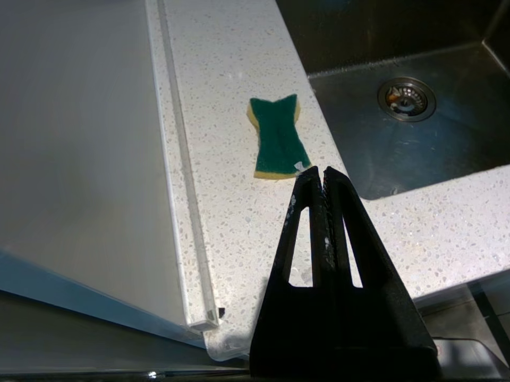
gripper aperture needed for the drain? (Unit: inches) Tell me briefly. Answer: The drain is approximately 4.5 in in width.
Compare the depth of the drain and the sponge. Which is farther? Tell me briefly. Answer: Of the drain and the sponge, the camera is farther from the drain.
